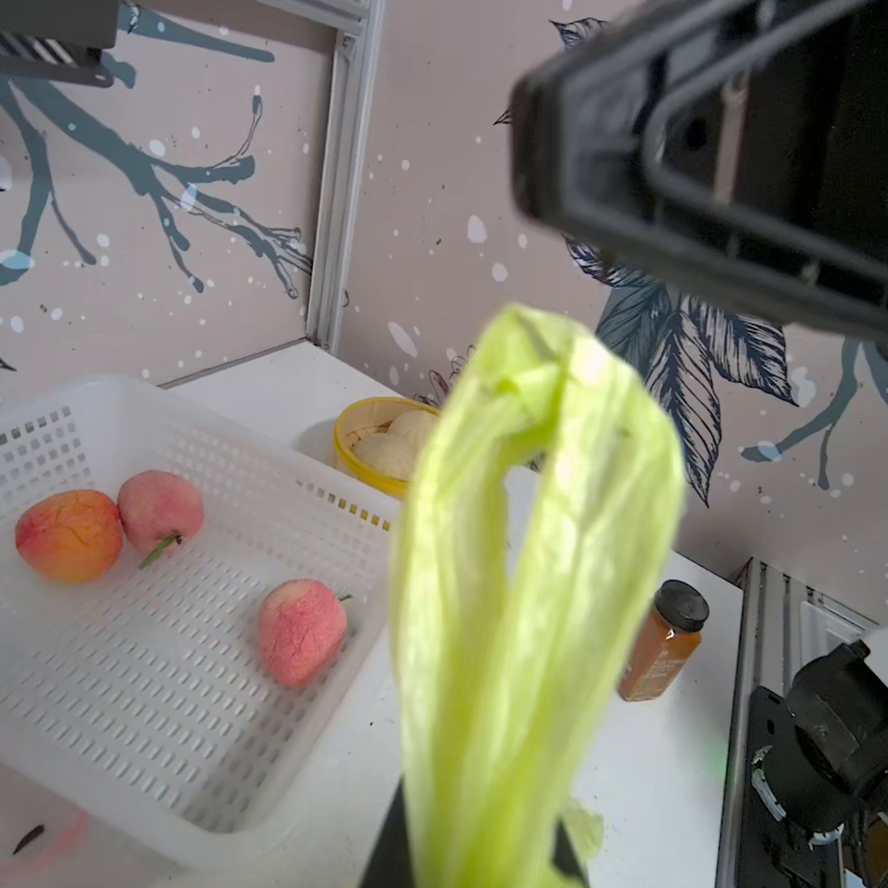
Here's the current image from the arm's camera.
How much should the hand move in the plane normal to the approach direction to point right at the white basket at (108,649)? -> 25.7 centimetres left; 21.2 centimetres down
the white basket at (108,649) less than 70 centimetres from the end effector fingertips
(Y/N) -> Y
